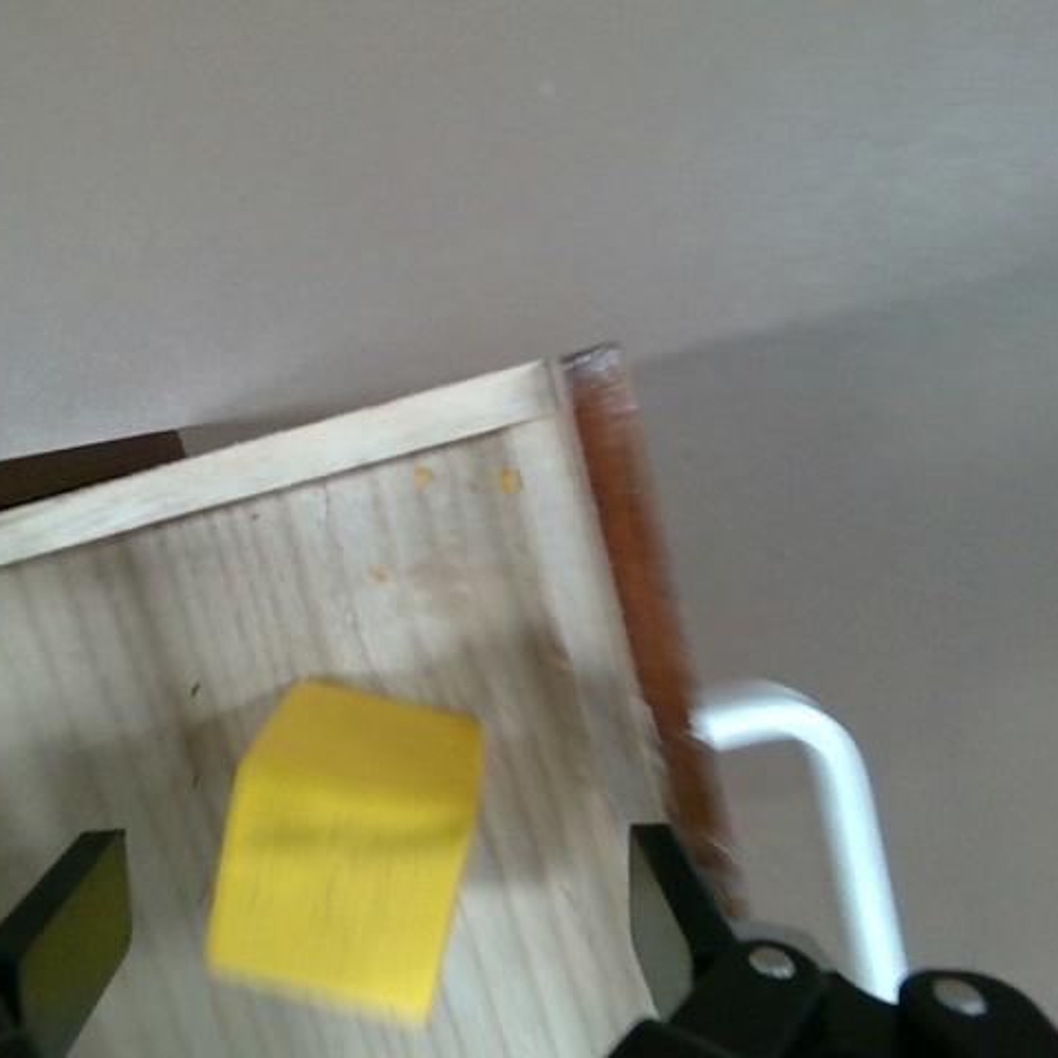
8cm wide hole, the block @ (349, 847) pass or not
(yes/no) Yes.
